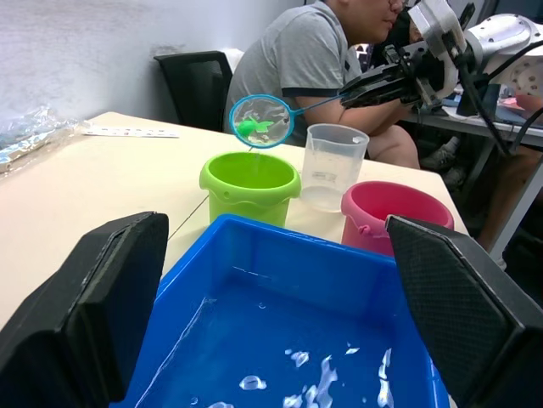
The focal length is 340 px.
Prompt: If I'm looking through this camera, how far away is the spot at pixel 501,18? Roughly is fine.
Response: 361 mm from the camera.

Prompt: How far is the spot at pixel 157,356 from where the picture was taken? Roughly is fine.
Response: Roughly 241 mm from the viewpoint.

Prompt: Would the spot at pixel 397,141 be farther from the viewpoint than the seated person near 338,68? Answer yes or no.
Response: Yes.

